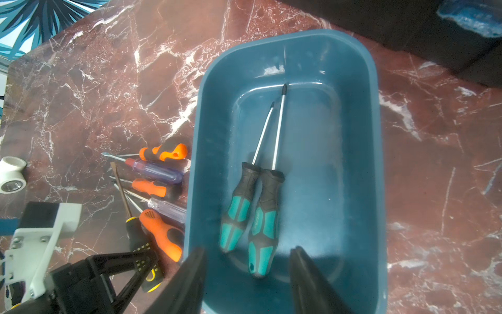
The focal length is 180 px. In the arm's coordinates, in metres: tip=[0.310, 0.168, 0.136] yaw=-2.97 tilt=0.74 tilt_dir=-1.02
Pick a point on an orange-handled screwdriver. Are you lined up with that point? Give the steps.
Orange-handled screwdriver: pixel (164, 152)
Spot straight below the gripper: (276, 227)
Error right in the picture ≈ -0.155 m
Error up in the picture ≈ 0.084 m
Picture right, in the arm's axes = (cos(yaw), sin(yaw)) = (cos(-2.97), sin(-2.97)) = (-0.985, -0.171)
Picture up, in the arm's axes = (-sin(yaw), cos(yaw)) = (0.171, -0.985)
Move = error right · picture right + error up · picture up = -0.155 · (-0.985, -0.171) + 0.084 · (0.171, -0.985) = (0.167, -0.056) m
Target = tip + move = (0.310, 0.168) + (0.167, -0.056) = (0.477, 0.112) m
Length of the move = √(0.167² + (-0.056)²) = 0.176 m
Lined up (within 0.02 m)? 0.176 ≥ 0.02, so no
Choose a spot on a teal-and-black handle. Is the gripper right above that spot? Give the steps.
Teal-and-black handle: pixel (234, 218)
Spot straight below the gripper: (276, 227)
Error right in the picture ≈ -0.046 m
Error up in the picture ≈ 0.006 m
Picture right, in the arm's axes = (cos(yaw), sin(yaw)) = (cos(-2.97), sin(-2.97)) = (-0.985, -0.171)
Picture up, in the arm's axes = (-sin(yaw), cos(yaw)) = (0.171, -0.985)
Move = error right · picture right + error up · picture up = -0.046 · (-0.985, -0.171) + 0.006 · (0.171, -0.985) = (0.046, 0.002) m
Target = tip + move = (0.310, 0.168) + (0.046, 0.002) = (0.356, 0.170) m
Length of the move = √(0.046² + 0.002²) = 0.046 m
Lined up (within 0.02 m)? 0.046 ≥ 0.02, so no
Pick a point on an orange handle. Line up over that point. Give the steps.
Orange handle: pixel (170, 237)
Spot straight below the gripper: (276, 227)
Error right in the picture ≈ -0.137 m
Error up in the picture ≈ -0.020 m
Picture right, in the arm's axes = (cos(yaw), sin(yaw)) = (cos(-2.97), sin(-2.97)) = (-0.985, -0.171)
Picture up, in the arm's axes = (-sin(yaw), cos(yaw)) = (0.171, -0.985)
Move = error right · picture right + error up · picture up = -0.137 · (-0.985, -0.171) + (-0.020) · (0.171, -0.985) = (0.132, 0.043) m
Target = tip + move = (0.310, 0.168) + (0.132, 0.043) = (0.442, 0.211) m
Length of the move = √(0.132² + 0.043²) = 0.139 m
Lined up already (within 0.02 m)? 0.139 ≥ 0.02, so no
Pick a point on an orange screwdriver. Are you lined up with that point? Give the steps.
Orange screwdriver: pixel (170, 192)
Spot straight below the gripper: (276, 227)
Error right in the picture ≈ -0.146 m
Error up in the picture ≈ 0.032 m
Picture right, in the arm's axes = (cos(yaw), sin(yaw)) = (cos(-2.97), sin(-2.97)) = (-0.985, -0.171)
Picture up, in the arm's axes = (-sin(yaw), cos(yaw)) = (0.171, -0.985)
Move = error right · picture right + error up · picture up = -0.146 · (-0.985, -0.171) + 0.032 · (0.171, -0.985) = (0.149, -0.007) m
Target = tip + move = (0.310, 0.168) + (0.149, -0.007) = (0.459, 0.161) m
Length of the move = √(0.149² + (-0.007)²) = 0.149 m
Lined up (within 0.02 m)? 0.149 ≥ 0.02, so no
